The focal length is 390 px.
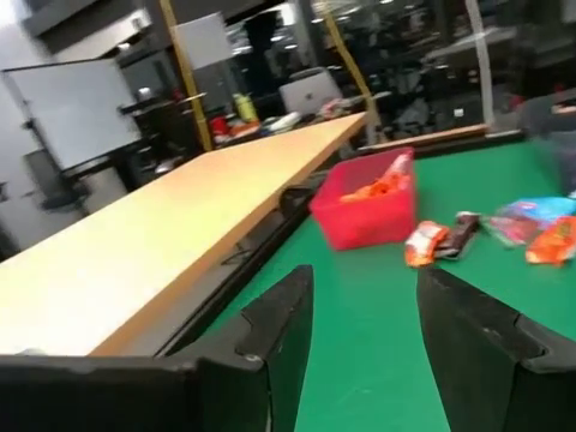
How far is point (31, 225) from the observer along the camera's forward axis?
3.268 meters

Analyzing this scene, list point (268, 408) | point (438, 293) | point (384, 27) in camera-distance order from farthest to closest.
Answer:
point (384, 27) > point (438, 293) > point (268, 408)

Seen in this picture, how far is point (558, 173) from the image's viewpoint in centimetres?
42.0

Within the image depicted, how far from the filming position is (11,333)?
22.89 inches

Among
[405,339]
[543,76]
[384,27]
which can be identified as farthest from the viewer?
[384,27]

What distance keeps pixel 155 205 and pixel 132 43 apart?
241.1 centimetres

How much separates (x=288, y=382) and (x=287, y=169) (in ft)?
2.738

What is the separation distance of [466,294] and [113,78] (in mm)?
3731

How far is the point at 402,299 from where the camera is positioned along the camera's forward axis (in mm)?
367

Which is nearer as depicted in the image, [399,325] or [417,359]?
[417,359]

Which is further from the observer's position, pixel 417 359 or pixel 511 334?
pixel 417 359

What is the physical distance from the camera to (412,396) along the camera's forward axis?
0.265 metres

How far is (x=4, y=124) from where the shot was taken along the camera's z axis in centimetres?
318.0

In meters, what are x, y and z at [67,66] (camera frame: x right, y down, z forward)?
(-1.694, -1.156, 3.144)

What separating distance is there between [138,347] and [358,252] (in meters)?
0.288

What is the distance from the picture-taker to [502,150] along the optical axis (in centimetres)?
61.6

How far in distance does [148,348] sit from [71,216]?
3.497 meters

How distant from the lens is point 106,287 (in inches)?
24.37

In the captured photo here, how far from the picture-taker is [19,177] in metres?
3.255

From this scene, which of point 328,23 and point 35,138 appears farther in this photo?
point 35,138

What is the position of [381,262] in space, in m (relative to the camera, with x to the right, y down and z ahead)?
(0.108, 0.053, 0.441)

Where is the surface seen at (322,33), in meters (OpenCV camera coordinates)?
(0.256, -1.340, 2.838)

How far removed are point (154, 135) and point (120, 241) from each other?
1.855 m
